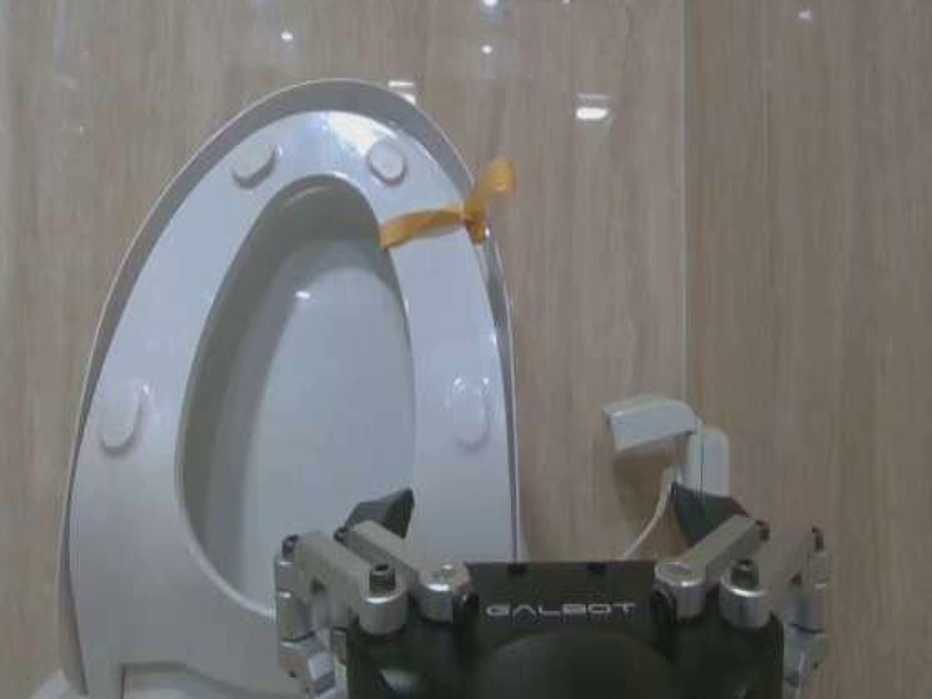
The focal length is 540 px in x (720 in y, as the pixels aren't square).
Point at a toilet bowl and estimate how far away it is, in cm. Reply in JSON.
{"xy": [288, 371], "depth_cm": 54.1}
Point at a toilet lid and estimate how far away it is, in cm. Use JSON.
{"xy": [325, 143], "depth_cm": 53.0}
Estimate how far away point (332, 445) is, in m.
0.533
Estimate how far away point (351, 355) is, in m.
0.549
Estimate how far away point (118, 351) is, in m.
0.463
